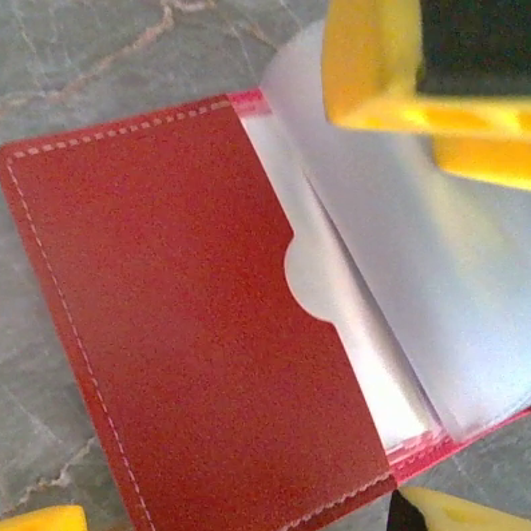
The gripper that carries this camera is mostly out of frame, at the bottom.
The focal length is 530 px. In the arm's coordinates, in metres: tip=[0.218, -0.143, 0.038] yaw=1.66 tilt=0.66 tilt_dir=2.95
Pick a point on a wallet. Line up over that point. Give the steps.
Wallet: at (258, 397)
Going straight down, the gripper lands at: (216, 498)
Offset right in the image ≈ 0.010 m
Offset up in the image ≈ 0.021 m
Image right, in the arm's axes = (cos(yaw), sin(yaw)) = (cos(1.66), sin(1.66)) = (-0.089, 0.996)
Image up, in the arm's axes = (-sin(yaw), cos(yaw)) = (-0.996, -0.089)
Move = offset right * image right + offset up * image up = 0.010 * (-0.089, 0.996) + 0.021 * (-0.996, -0.089) = (-0.022, 0.008) m
Goal = tip + move = (0.218, -0.143) + (-0.022, 0.008) = (0.196, -0.135) m
Distance to move = sqrt((-0.022)^2 + 0.008^2) = 0.023 m
Lined up to begin with (within 0.02 m)? 0.023 >= 0.02, so no
